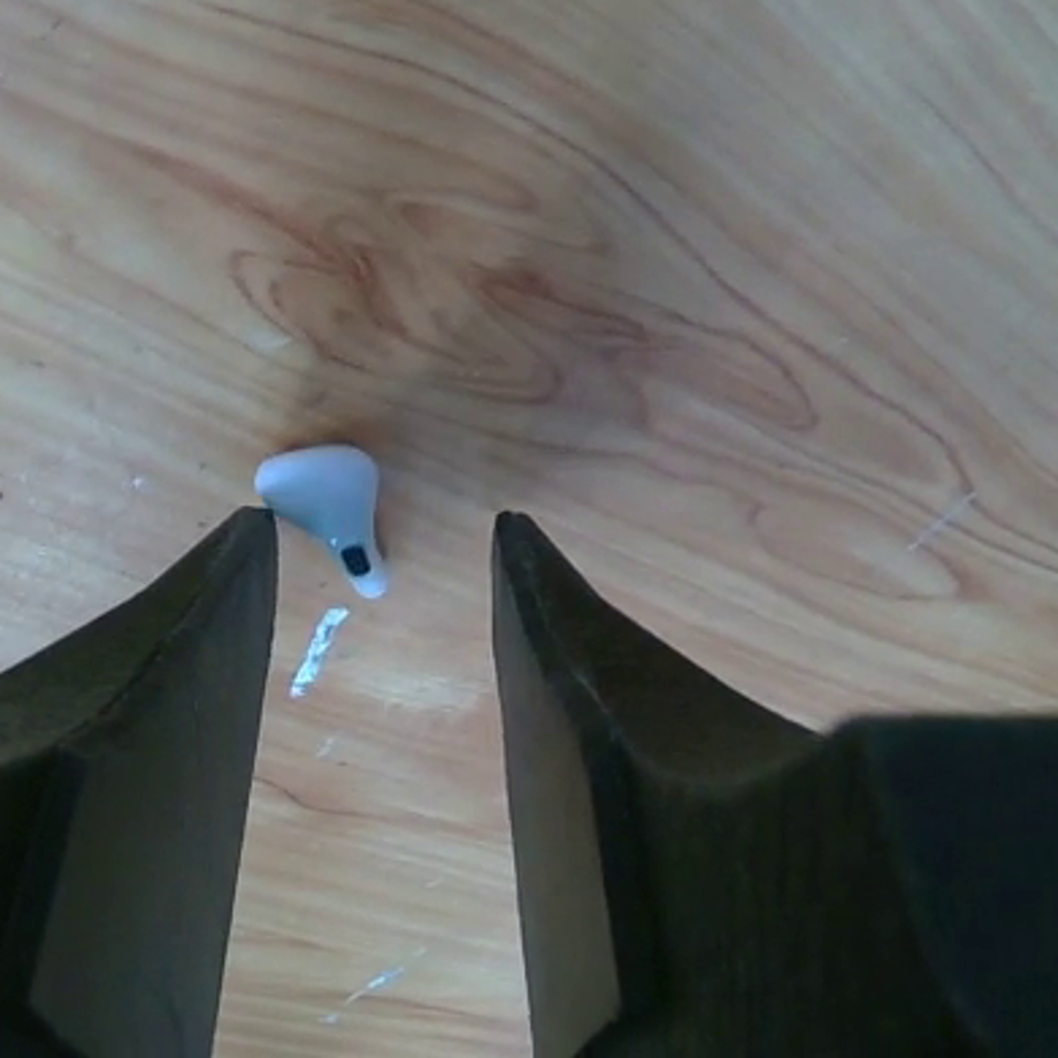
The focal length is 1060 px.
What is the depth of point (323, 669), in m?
0.184
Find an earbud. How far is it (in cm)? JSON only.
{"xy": [317, 488], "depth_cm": 14.7}
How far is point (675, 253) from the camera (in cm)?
12.9
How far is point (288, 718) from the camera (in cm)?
19.3
